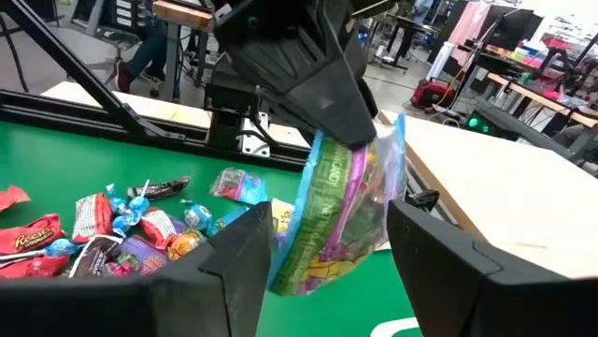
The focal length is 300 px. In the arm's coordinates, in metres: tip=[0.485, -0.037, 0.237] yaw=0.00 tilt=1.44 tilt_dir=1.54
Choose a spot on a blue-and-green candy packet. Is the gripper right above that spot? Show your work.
Blue-and-green candy packet: pixel (338, 208)
Going straight down, the gripper lands at: (327, 219)
Offset right in the image ~ 0.002 m
Offset up in the image ~ 0.000 m
Image right, in the arm's axes = (cos(yaw), sin(yaw)) = (cos(0.00), sin(0.00)) = (1.000, 0.000)
Image up, in the arm's axes = (-sin(yaw), cos(yaw)) = (0.000, 1.000)
Move = offset right * image right + offset up * image up = 0.002 * (1.000, 0.000) + 0.000 * (0.000, 1.000) = (0.002, 0.000) m
Target = tip + move = (0.485, -0.037) + (0.002, 0.000) = (0.487, -0.037) m
Distance to move = sqrt(0.002**2 + 0.000**2) = 0.002 m
Lined up (within 0.02 m)? 0.002 < 0.02, so yes
